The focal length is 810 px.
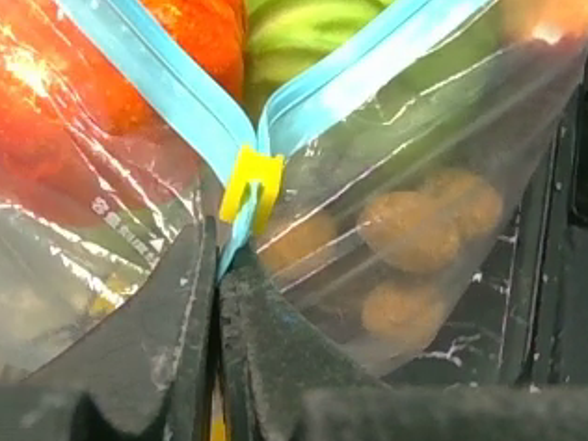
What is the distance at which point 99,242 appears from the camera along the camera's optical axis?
0.500ft

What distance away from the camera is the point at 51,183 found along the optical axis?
0.153 meters

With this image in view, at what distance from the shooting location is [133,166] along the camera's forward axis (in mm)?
148

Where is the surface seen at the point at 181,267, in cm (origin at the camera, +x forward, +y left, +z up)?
(12.1, 1.7, -0.7)

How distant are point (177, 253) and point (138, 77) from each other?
0.035 meters

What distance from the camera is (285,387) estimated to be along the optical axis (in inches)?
3.22

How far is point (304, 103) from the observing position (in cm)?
14.1

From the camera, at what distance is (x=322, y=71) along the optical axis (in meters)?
0.142

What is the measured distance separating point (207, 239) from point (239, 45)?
0.061 metres

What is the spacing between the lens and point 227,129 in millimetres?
134

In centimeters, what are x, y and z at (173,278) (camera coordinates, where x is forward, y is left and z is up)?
(11.7, 1.8, -0.8)

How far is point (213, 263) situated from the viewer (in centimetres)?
12.5

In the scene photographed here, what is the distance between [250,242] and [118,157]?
0.112ft

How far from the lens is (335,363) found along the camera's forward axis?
0.089 metres

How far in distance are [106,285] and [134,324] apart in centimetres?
5.6

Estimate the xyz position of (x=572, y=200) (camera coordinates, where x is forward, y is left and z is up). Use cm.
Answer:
(53.9, -17.9, 1.4)

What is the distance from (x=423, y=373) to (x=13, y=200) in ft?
1.140

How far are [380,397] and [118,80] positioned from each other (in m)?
0.121
